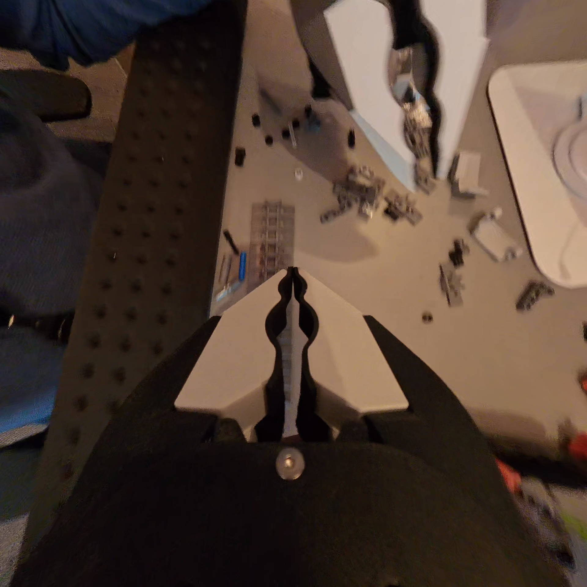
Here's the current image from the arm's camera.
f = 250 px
Judging by eye, point <223, 153> is 0.218 m from the camera.
Seen from the camera, point <543, 295> lies at a depth of 0.216 m.
The additional distance from the camera to point <12, 568>, beyond point <543, 474>, is 0.662 m.
